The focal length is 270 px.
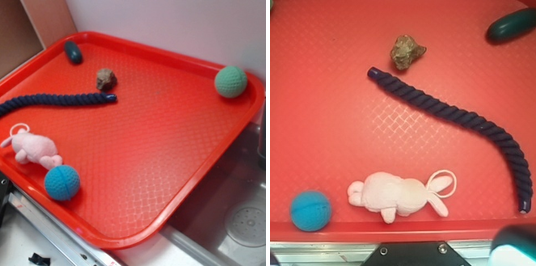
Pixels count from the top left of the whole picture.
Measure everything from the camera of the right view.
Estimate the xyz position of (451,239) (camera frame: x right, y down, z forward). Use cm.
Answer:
(4.9, 10.6, 26.1)

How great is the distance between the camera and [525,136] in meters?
0.29

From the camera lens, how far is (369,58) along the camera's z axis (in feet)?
0.99

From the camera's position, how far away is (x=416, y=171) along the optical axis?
11.16 inches

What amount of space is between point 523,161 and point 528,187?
0.089ft

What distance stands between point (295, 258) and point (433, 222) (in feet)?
0.49

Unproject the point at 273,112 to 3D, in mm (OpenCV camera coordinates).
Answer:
(-143, -23, 287)

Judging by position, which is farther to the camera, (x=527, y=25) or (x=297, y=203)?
(x=527, y=25)

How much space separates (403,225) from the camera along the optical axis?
265mm

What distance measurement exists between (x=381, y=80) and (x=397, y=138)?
0.07 meters

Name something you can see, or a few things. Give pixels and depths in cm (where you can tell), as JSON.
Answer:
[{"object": "blue rope", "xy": [463, 118]}, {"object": "red tray", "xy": [291, 104], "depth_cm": 29.0}]

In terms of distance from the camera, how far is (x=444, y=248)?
25.6 cm

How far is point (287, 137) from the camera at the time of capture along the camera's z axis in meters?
0.28

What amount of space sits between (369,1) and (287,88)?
137mm

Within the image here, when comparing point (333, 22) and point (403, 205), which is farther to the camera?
point (333, 22)

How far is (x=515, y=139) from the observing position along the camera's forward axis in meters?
0.29

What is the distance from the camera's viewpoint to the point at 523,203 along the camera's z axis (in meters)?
0.27
